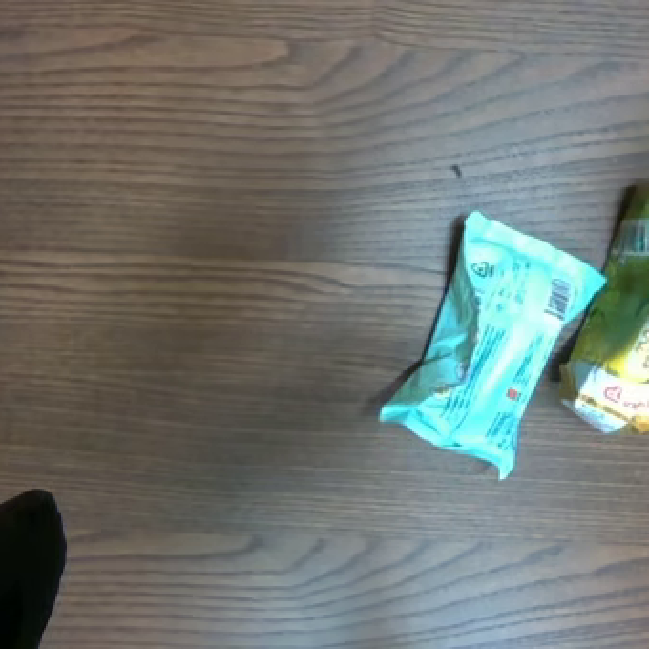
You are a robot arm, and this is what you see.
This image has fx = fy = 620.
Operator: How far must the arm move sideways so the gripper is aligned with the barcode at 560,287 in mm?
Robot: Right by 97 millimeters.
